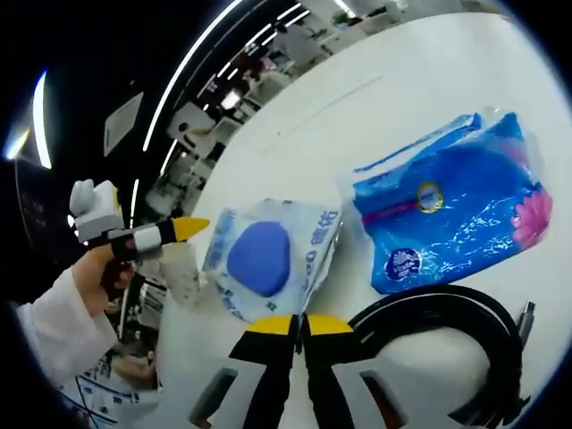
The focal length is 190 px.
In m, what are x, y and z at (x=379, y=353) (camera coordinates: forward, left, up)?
(0.080, -0.047, -0.073)

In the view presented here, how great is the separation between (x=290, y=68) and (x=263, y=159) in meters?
2.794

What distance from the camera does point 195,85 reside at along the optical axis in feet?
11.185

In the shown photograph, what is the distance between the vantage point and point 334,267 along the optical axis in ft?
0.435

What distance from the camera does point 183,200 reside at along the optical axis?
14.884 feet

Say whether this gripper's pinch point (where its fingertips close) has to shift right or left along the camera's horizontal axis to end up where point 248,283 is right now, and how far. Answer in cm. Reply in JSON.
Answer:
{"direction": "left", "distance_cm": 5.7}

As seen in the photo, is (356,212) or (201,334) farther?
(201,334)

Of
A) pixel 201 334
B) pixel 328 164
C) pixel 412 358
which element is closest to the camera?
pixel 412 358

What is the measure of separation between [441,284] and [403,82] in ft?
0.839

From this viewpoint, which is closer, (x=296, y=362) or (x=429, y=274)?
(x=429, y=274)

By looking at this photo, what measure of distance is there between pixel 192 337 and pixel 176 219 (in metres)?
0.203

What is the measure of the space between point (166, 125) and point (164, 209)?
2.354 metres

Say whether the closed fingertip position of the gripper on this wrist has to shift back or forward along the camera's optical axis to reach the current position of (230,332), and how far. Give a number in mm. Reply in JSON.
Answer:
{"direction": "forward", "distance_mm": 52}

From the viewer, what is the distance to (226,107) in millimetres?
2756

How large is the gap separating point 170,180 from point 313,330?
18.158 feet

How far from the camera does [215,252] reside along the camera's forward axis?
9.98 inches

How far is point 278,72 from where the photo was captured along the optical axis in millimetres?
1712

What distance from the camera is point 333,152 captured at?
0.664 feet

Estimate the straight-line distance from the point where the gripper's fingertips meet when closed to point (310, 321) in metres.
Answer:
0.036

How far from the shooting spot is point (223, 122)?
2.272 metres

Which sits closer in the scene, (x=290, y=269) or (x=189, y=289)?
(x=290, y=269)

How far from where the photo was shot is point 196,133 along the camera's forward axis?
256.3cm

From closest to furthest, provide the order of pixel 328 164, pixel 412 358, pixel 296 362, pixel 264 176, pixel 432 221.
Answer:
pixel 412 358 < pixel 432 221 < pixel 296 362 < pixel 328 164 < pixel 264 176

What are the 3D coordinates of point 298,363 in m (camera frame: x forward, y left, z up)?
(0.110, -0.002, -0.102)

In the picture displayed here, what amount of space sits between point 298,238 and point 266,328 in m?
0.083

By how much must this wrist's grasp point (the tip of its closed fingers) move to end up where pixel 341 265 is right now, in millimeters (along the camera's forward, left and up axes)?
(2, -22, 25)

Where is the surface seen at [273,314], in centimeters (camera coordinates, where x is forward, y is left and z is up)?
(14.0, 1.8, -7.3)
